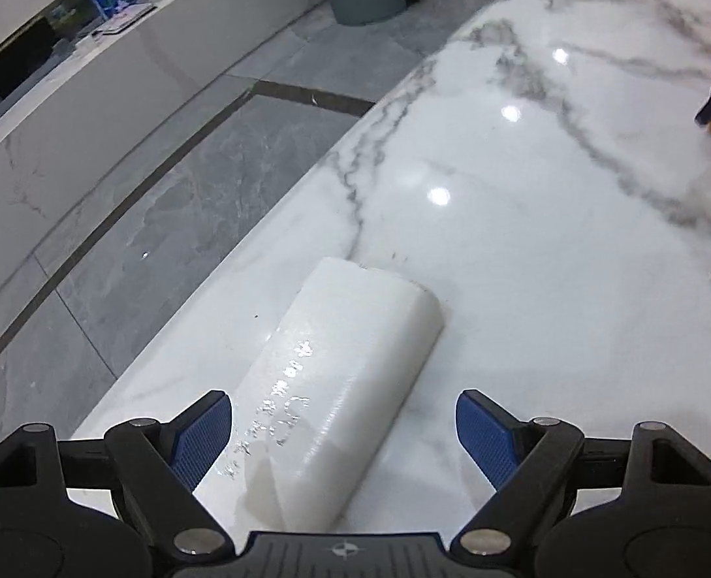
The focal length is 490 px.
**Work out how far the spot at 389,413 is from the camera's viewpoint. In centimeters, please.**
20.2 cm

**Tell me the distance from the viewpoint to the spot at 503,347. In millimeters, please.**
210 mm

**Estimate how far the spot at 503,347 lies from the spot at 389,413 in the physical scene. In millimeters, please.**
58 mm

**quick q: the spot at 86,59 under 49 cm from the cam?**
no

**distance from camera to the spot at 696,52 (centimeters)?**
28.5 cm

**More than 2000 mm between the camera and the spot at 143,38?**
no

